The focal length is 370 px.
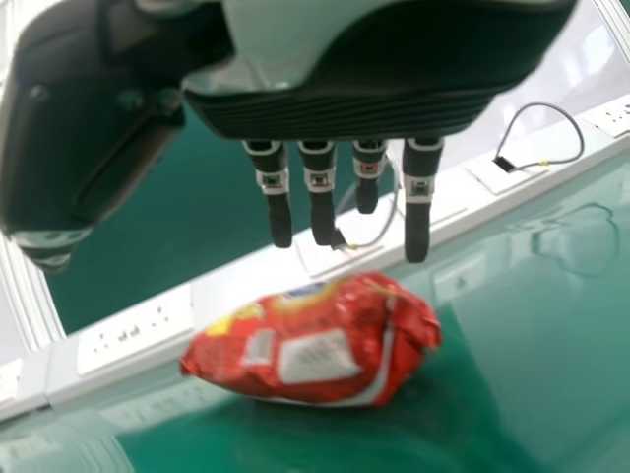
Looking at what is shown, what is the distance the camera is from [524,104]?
0.584 meters

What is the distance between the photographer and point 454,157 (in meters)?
0.579

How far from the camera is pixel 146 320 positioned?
1.621 feet

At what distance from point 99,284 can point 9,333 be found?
25.7 centimetres

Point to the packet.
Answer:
(321, 339)

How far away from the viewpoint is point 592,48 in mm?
583

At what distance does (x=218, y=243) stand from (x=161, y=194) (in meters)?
0.133

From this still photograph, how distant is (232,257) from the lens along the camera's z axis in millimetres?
570

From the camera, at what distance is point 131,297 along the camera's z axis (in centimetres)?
56.3

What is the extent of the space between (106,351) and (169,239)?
0.668 ft

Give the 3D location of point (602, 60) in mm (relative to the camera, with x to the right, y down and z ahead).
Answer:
(539, -356, 581)

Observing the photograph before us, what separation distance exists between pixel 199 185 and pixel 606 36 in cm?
86.2

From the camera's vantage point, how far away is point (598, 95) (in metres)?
0.574

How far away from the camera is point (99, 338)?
0.496 m

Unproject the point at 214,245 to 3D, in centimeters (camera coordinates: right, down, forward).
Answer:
(-19.4, 1.4, 57.4)
